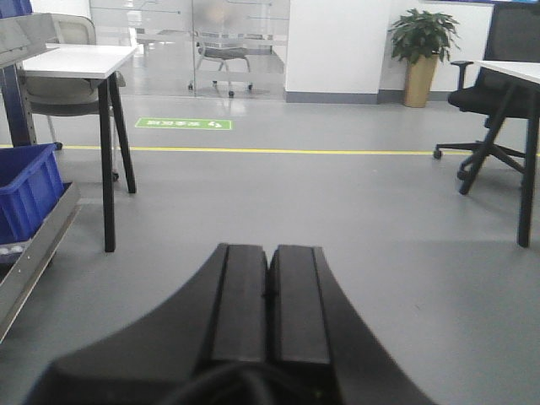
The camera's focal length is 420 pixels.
The z-distance from the camera to pixel <183, 185> is two hundred thirty-nine centimetres.
The z-distance from the camera to the blue bin at <25, 190> is one hundred sixteen centimetres.
The z-distance from the camera to pixel <230, 300> is nine centimetres.
The z-distance from the camera to pixel <382, 361> is eight centimetres.
The z-distance from the camera to pixel <207, 126> is three hundred forty-five centimetres.
The z-distance from the camera to pixel <153, 315> is eight centimetres.
The camera sees pixel <445, 294> at a depth of one hundred fifty-nine centimetres.
